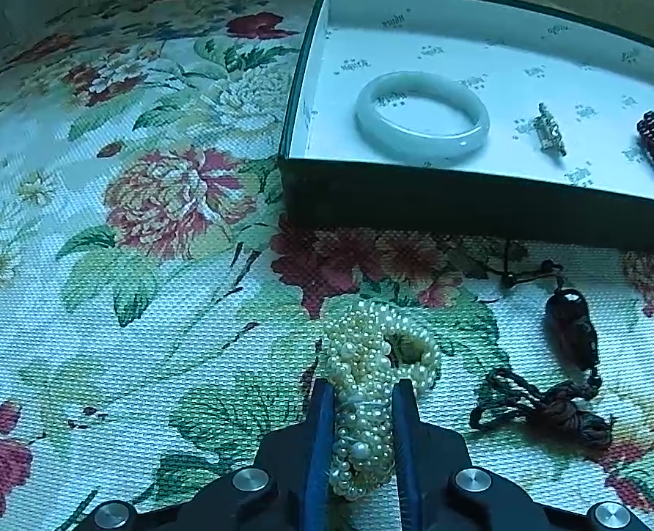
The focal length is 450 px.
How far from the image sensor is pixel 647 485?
0.12 meters

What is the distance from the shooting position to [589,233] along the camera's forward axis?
173 mm

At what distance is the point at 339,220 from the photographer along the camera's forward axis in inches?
7.14

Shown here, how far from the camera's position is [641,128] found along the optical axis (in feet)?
0.73

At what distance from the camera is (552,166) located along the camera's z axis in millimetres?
209

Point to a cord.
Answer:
(573,338)

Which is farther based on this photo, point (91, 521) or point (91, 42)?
point (91, 42)

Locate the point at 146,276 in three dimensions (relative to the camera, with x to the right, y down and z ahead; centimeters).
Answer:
(-7.1, 0.4, 16.9)

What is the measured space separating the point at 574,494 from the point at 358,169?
13.5cm

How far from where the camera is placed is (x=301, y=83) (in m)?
0.20

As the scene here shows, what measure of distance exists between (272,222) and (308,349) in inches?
2.32

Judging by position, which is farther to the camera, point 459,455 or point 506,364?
point 506,364

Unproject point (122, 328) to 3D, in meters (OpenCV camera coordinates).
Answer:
(-0.076, 0.023, 0.156)

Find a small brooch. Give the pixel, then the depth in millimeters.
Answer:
[549, 129], 216 millimeters

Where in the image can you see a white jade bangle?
[421, 112]

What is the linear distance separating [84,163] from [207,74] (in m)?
0.10

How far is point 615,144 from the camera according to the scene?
226 millimetres

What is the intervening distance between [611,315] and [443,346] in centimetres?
7.7

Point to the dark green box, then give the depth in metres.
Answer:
(540, 217), 0.168 metres

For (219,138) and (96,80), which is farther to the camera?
(96,80)

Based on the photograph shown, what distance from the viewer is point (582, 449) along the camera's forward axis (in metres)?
0.13
